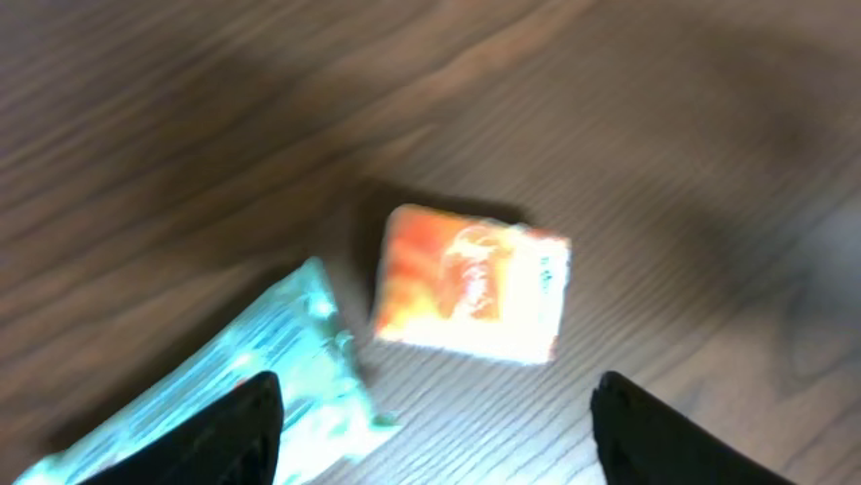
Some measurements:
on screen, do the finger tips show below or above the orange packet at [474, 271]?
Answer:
Below.
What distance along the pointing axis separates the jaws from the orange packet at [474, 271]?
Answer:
3.0 inches.
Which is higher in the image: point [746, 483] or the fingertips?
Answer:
The fingertips.
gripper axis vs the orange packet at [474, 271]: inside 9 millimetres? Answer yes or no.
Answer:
No.
